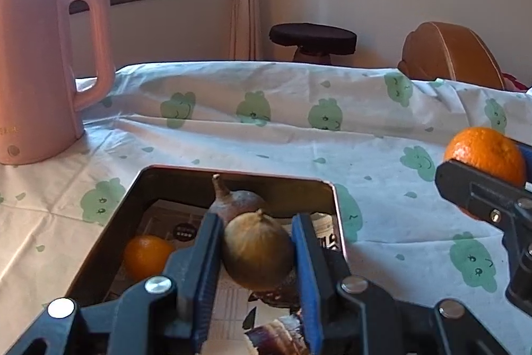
Q1. Suppose the photo is turned upside down. Does the small round brownish-green fruit at x=259, y=256 end up nearer the bottom than the tall pink plastic electric kettle at x=28, y=98? Return JSON.
A1. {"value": "no"}

Q2. After swapping the tall pink plastic electric kettle at x=28, y=98 with the small round brownish-green fruit at x=259, y=256, is the tall pink plastic electric kettle at x=28, y=98 on the right or left side of the small round brownish-green fruit at x=259, y=256, as seen by the camera? Return JSON.
A2. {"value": "right"}

Q3. Counting items across the picture from one side, which side, left or right, should you count from for the tall pink plastic electric kettle at x=28, y=98 to be counted after the small round brownish-green fruit at x=259, y=256? Return JSON.
A3. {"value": "right"}

Q4. In top-left-origin pixel coordinates, would checking whether the y of the small round brownish-green fruit at x=259, y=256 is below the y of the tall pink plastic electric kettle at x=28, y=98 numerically return true? Return JSON.
A4. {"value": "no"}

